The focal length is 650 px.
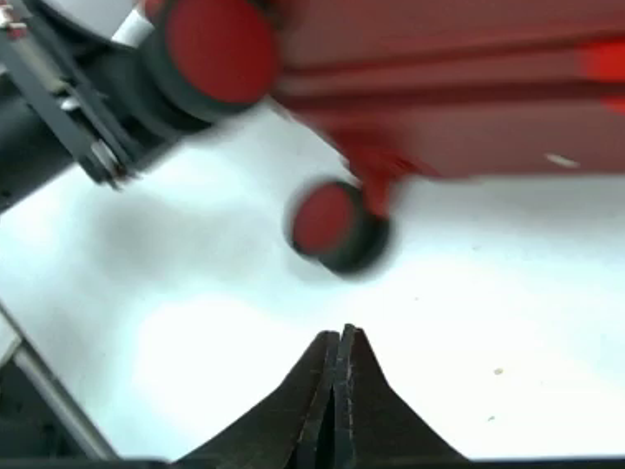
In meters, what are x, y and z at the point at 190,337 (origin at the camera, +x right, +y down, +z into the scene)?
(-0.089, 0.076, 0.484)

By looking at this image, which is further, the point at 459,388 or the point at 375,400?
the point at 459,388

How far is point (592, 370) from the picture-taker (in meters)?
0.34

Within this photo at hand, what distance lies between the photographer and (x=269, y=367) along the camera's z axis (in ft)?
1.44

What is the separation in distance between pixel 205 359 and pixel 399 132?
0.710 ft

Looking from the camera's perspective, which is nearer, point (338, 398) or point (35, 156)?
point (338, 398)

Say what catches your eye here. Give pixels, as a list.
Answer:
- luggage [578, 7]

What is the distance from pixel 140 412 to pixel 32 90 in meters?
0.25

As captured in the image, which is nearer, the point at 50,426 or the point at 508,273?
the point at 508,273

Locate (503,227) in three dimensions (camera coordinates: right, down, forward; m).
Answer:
(0.117, -0.005, 0.393)

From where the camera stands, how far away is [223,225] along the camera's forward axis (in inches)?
20.09

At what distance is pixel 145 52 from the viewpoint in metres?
0.32

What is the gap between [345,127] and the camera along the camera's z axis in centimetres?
38.4

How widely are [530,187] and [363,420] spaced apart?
0.33 m

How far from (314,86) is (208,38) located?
0.241 ft

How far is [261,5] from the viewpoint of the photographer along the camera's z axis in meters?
0.32

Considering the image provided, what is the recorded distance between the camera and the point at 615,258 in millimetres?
352

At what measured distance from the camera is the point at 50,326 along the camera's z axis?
0.56m
